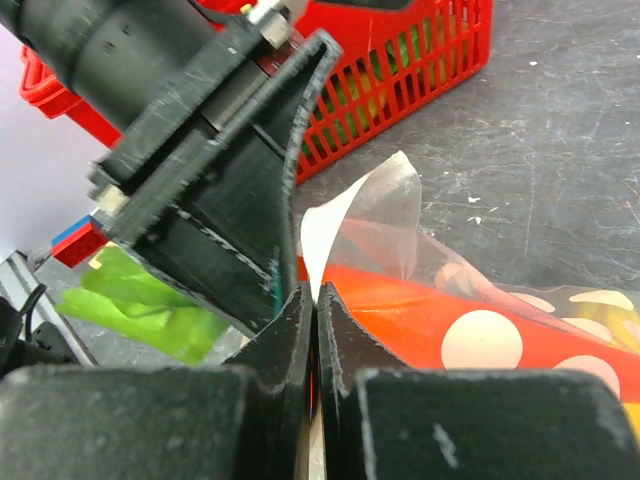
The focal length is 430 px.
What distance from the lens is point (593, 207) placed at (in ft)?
1.180

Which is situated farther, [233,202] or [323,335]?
[233,202]

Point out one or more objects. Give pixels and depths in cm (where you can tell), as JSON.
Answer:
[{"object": "blue brick", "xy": [73, 230], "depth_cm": 58.5}, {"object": "dotted bag", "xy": [598, 331]}]

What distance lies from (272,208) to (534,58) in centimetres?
46.6

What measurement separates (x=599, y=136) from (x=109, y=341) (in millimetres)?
545

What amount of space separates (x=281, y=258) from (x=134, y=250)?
0.168ft

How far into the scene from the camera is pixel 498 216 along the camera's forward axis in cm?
38.9

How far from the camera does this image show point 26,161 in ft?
2.100

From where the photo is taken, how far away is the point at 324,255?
0.136 m

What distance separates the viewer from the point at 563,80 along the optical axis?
0.453 meters

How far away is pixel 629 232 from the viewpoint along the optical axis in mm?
336

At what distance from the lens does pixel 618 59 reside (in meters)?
0.442

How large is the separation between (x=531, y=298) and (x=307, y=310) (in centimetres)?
27.6

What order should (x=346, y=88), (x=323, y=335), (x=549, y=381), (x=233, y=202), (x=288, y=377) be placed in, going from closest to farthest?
(x=549, y=381), (x=288, y=377), (x=323, y=335), (x=233, y=202), (x=346, y=88)

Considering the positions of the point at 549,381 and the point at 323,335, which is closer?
the point at 549,381

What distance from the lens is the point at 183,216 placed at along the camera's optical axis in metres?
0.149

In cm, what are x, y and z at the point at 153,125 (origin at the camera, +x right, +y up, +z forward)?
(-5.4, 3.7, 14.1)

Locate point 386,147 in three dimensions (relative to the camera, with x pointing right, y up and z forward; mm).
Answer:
(76, 106, 495)
